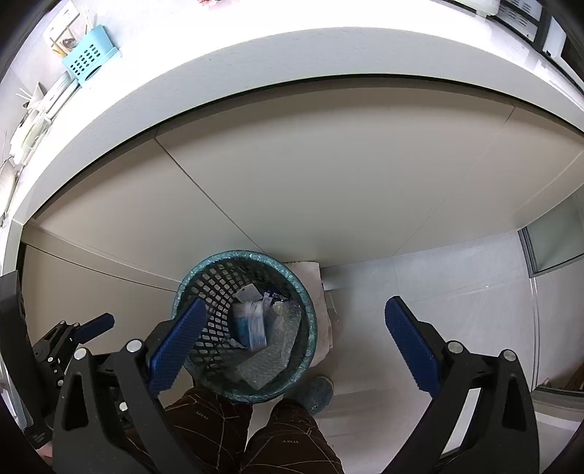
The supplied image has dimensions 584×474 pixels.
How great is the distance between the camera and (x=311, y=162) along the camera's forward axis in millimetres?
234

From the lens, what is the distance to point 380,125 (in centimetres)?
18.4

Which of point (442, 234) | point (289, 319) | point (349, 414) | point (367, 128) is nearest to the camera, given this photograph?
point (367, 128)

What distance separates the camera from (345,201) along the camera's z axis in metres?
0.327

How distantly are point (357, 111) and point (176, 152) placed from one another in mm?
175

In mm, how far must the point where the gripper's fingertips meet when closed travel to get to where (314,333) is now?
244

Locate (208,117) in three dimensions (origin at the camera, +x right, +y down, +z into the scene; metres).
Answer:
(-0.074, -0.100, 0.158)

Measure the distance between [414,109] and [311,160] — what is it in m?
0.122

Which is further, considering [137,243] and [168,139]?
[137,243]

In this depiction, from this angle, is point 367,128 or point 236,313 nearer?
point 367,128

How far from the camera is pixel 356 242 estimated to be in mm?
537

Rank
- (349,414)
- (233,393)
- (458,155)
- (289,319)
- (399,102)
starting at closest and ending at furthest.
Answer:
(399,102) → (458,155) → (233,393) → (289,319) → (349,414)

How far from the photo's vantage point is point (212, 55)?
0.093 metres

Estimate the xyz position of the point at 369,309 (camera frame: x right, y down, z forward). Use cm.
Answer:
(27.1, 26.9, 78.3)

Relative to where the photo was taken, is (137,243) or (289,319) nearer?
(137,243)

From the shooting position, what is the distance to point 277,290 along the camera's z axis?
1.827 ft

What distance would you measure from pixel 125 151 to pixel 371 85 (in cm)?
23.5

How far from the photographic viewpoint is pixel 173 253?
0.471 metres

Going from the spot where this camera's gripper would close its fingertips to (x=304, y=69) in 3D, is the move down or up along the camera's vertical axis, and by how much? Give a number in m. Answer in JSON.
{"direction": "up", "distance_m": 0.141}

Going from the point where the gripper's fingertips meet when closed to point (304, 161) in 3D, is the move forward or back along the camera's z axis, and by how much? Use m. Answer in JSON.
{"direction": "forward", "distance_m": 0.104}

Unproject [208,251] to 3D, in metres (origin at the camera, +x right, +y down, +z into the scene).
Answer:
(-0.202, 0.030, 0.481)

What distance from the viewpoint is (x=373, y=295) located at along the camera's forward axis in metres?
0.796

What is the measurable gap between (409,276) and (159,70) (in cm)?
91.3

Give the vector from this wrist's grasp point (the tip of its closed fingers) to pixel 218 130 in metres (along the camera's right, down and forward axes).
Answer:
(-0.071, -0.132, 0.045)

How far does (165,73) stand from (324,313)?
596mm

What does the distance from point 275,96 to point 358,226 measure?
32.6 cm

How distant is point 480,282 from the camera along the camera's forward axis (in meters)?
0.729
